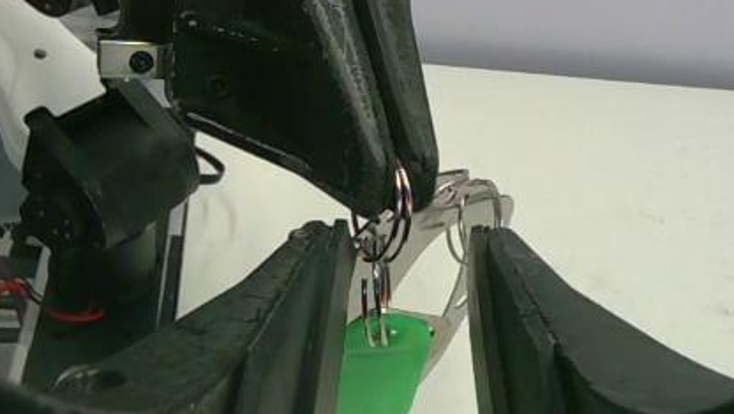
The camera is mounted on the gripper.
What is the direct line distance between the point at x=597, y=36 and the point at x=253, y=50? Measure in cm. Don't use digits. Sixty-five centimetres
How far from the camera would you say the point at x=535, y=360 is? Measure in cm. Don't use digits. Eight centimetres
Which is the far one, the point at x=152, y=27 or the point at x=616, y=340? The point at x=152, y=27
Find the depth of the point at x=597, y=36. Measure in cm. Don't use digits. Seventy-six centimetres
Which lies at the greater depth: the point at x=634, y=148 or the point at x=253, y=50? The point at x=634, y=148
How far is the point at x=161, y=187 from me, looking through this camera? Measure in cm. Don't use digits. Forty-three centimetres
